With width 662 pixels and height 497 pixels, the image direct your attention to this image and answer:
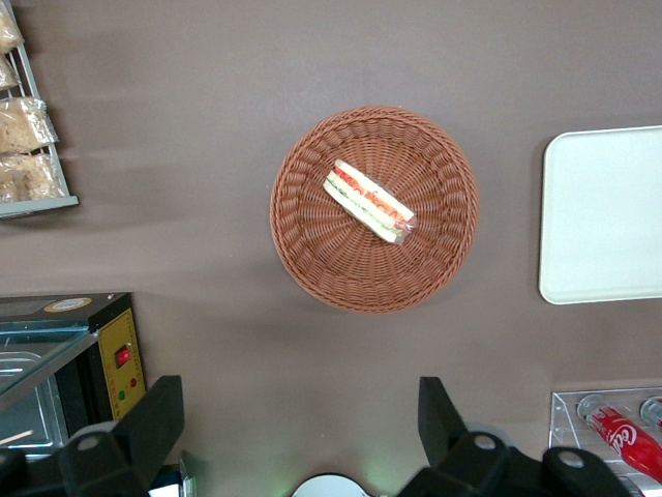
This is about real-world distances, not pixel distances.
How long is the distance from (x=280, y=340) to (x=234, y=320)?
8.3 cm

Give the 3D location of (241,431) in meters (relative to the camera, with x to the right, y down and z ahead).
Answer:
(-0.164, 0.314, 0.708)

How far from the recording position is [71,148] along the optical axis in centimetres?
60.4

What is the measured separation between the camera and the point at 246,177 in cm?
61.1

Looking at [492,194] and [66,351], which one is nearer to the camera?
[66,351]

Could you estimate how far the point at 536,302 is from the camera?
0.65 meters

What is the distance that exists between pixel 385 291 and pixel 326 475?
36.0 cm

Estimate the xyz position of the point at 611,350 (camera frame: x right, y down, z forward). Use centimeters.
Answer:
(46.5, 16.1, 66.6)

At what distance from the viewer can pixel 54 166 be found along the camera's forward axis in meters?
0.59

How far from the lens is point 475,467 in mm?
94

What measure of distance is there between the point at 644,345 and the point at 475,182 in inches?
16.63

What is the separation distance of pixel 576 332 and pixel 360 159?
45.7 centimetres

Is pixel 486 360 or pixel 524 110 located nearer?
pixel 524 110

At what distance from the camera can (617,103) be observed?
58.1 cm

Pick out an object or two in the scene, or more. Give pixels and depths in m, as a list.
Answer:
- basket (310,258): 0.613 m

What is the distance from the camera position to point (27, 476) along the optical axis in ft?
0.33

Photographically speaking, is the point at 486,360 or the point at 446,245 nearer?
the point at 446,245

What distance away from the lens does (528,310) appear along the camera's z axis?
65.3 centimetres
